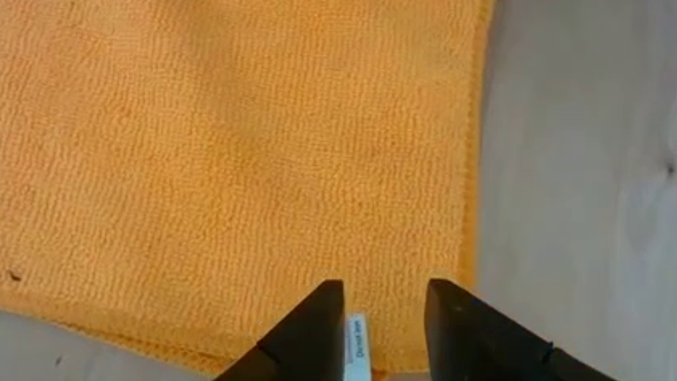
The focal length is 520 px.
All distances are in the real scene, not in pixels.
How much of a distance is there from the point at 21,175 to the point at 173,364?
0.246 ft

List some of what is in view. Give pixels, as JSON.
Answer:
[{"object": "small white label", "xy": [357, 360]}]

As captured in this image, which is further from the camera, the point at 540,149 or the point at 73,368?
the point at 540,149

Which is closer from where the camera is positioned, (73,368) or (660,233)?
(73,368)

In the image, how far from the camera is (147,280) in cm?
15.4

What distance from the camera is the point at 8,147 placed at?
0.528ft

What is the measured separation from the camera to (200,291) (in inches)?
6.11

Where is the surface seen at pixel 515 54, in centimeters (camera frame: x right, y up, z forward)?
(6.4, 4.9, 19.2)

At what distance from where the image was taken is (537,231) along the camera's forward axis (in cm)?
17.4

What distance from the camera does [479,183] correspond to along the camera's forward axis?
176 millimetres

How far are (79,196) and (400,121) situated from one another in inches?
4.16

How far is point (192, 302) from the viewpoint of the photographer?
0.504 ft

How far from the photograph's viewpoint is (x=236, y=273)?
0.158 metres

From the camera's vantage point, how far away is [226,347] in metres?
0.150

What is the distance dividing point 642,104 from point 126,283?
0.188 metres

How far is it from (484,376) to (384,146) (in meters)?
0.112

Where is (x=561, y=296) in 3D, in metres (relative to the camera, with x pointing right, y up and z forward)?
(0.073, -0.035, 0.169)
